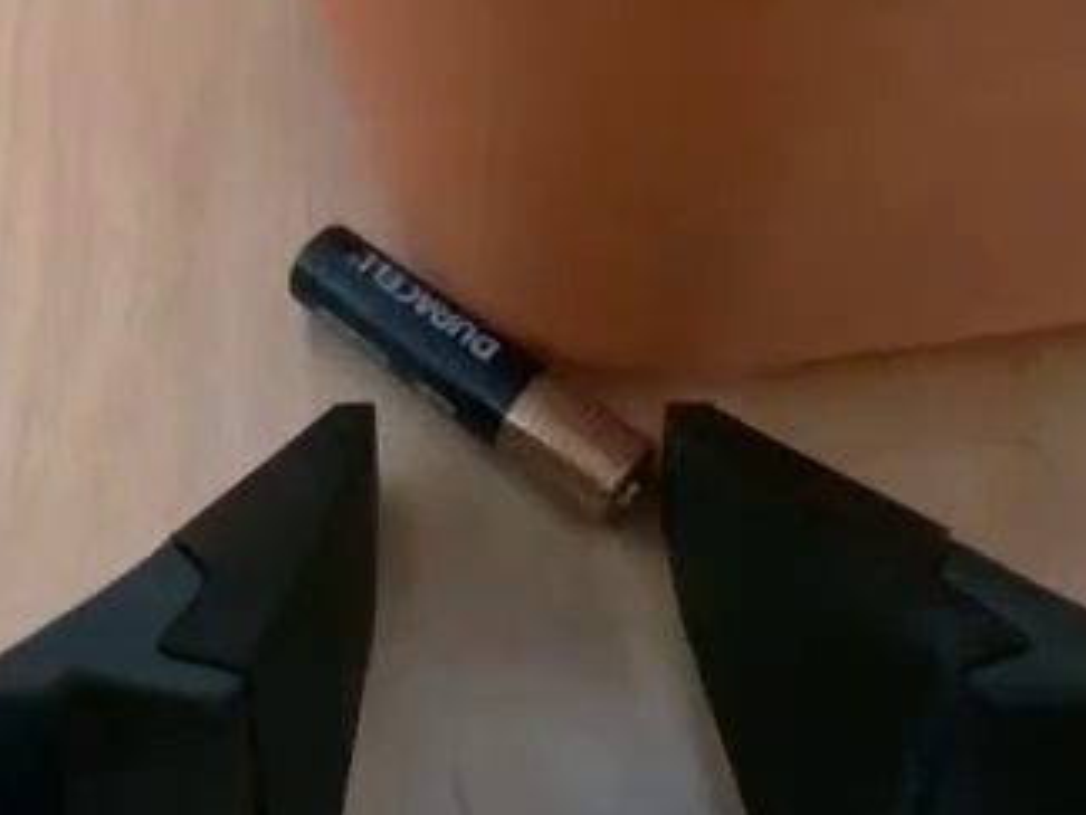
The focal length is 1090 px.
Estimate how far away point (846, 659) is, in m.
0.07
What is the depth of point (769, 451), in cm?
9.3
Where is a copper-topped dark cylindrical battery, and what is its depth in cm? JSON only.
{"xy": [460, 363], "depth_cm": 10.9}
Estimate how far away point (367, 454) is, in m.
0.10
